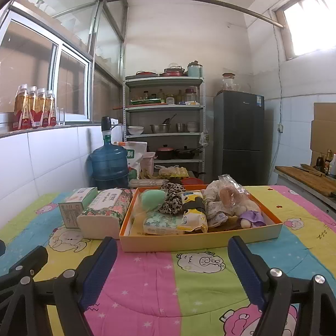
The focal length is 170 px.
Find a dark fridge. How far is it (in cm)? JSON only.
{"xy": [238, 140], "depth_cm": 186.0}
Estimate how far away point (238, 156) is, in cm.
193.1
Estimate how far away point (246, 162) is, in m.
1.964
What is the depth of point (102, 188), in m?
1.099
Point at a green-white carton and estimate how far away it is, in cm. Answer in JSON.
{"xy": [77, 206], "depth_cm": 31.2}
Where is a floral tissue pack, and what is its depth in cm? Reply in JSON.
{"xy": [105, 216], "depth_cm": 28.0}
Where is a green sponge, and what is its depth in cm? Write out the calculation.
Pixel: (151, 200)
Opposite edges: (141, 200), (164, 200)
Span in pixels = 164 - 141 = 23 px
Real span: about 4.7 cm
Distance from the camera = focal length * real span / span in pixels = 170 * 4.7 / 23 = 34.7 cm
